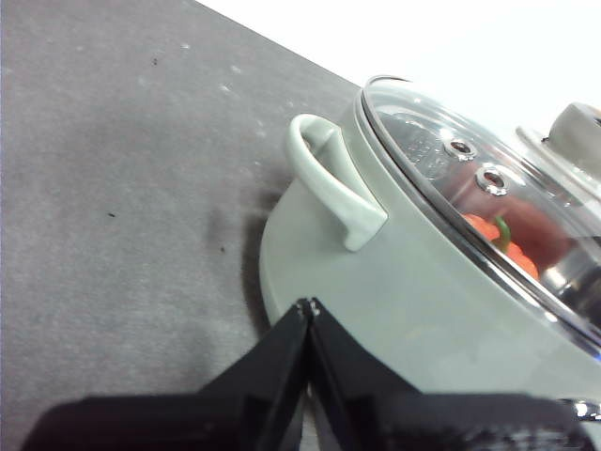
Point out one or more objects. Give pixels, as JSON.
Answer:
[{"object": "pumpkin", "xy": [498, 241]}]

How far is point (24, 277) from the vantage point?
21.3 centimetres

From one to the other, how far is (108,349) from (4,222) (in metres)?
0.09

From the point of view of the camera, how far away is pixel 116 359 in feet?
0.68

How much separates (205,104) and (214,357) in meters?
0.29

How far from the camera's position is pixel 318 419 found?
105 mm

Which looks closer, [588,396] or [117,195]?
[588,396]

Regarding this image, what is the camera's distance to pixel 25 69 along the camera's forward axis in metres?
0.33

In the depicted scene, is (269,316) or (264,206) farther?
(264,206)

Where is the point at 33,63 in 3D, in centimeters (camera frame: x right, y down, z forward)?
(-21.8, -12.9, 34.0)

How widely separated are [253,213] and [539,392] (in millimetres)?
237

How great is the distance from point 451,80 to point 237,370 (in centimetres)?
84.5

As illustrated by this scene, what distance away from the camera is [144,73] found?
16.45 inches

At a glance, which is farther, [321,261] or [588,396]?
[321,261]

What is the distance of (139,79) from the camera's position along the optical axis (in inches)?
15.99

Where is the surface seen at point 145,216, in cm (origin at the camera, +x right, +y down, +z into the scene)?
(-10.8, -0.6, 28.4)

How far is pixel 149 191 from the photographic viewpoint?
30.4 centimetres

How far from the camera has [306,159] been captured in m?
0.18
